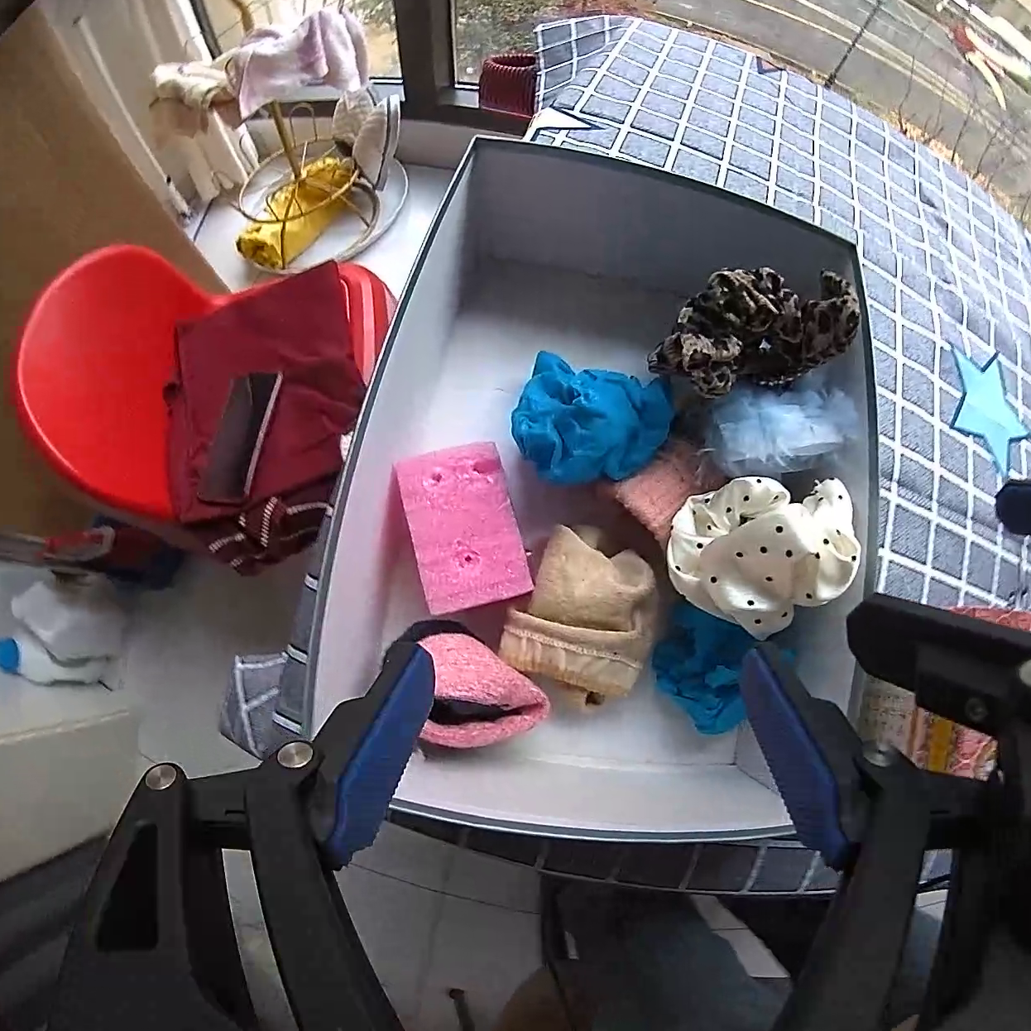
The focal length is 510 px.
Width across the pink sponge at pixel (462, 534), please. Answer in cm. 4.6 cm.
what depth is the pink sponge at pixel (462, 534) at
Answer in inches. 8.1 in.
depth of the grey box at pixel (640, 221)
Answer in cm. 23.7 cm.
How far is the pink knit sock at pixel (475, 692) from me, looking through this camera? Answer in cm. 18.7 cm.
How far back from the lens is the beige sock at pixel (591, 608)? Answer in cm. 21.2 cm.
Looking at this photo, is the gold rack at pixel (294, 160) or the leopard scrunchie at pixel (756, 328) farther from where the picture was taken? The gold rack.
